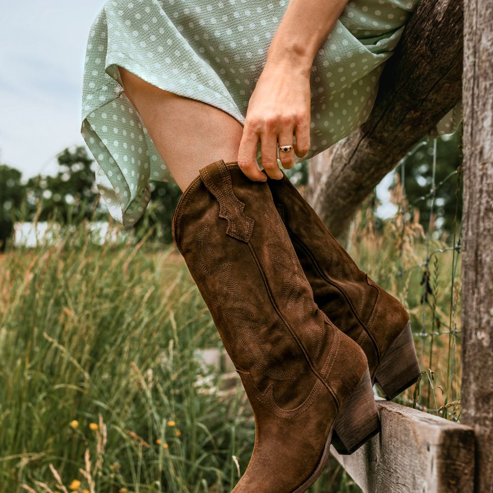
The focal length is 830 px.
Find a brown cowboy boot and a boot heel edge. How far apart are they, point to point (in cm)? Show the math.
Brown cowboy boot: pixel (270, 342), depth ≈ 82.8 cm
Boot heel edge: pixel (356, 418), depth ≈ 85.0 cm
Difference in the image plane ≈ 11.8 cm
Depth difference = 85.0 − 82.8 = 2.2 cm
Straight-line distance = √(difference in the image plane² + depth difference²) = √(11.8² + 2.2²) = 12.0 cm
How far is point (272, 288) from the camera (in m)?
0.835
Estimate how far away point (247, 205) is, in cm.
83.6
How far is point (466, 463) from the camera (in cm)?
68.7
